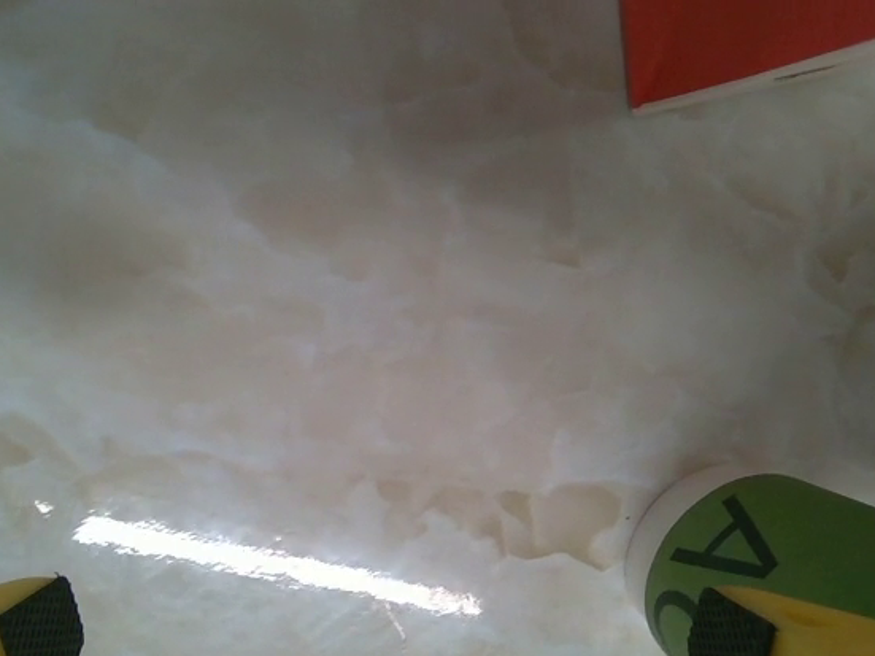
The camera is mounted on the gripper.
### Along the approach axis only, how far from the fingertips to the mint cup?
6.4 centimeters

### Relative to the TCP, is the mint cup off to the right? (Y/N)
Y

